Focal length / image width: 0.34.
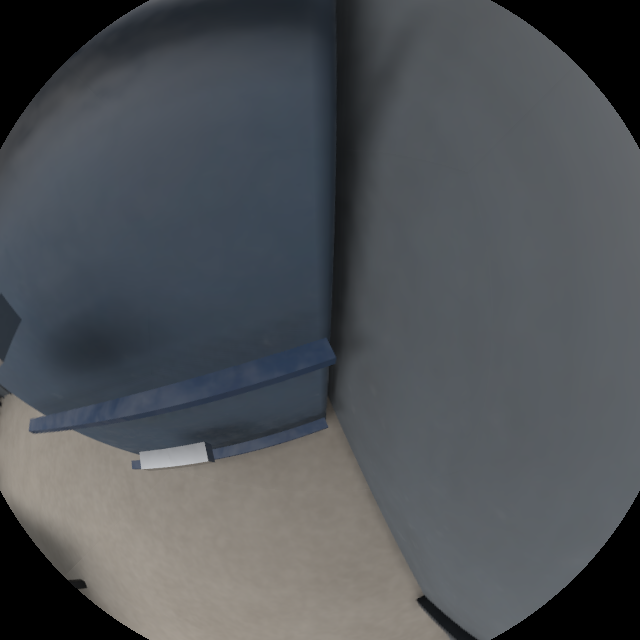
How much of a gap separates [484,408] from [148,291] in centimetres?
31.6

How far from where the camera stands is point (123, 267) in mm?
130

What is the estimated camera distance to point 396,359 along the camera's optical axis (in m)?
0.273

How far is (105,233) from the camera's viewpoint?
0.335 ft

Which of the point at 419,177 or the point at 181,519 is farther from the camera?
the point at 181,519

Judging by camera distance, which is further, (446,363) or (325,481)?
(325,481)

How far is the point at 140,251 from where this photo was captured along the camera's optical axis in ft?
0.425

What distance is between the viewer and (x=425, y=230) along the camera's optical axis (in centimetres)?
15.9

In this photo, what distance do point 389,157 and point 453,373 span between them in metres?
0.211

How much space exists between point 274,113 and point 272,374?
0.243 m

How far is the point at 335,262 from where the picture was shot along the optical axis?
38.4cm

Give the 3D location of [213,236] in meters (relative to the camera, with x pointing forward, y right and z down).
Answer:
(0.153, -0.086, -0.067)

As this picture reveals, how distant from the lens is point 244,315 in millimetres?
230

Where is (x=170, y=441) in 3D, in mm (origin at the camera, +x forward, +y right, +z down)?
(446, -419, 341)

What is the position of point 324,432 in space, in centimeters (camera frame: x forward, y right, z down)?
(82.5, 1.9, 46.6)

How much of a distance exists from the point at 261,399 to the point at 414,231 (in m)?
0.391

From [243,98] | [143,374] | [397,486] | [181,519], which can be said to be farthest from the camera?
[181,519]

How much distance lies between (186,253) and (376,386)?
345 mm

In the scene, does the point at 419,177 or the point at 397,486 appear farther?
the point at 397,486

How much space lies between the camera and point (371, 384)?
38.5 centimetres

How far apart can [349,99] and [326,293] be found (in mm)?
246

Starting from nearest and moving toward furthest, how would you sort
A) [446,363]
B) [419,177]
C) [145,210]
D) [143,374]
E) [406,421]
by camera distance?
[145,210]
[419,177]
[446,363]
[143,374]
[406,421]

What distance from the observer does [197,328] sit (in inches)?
8.47
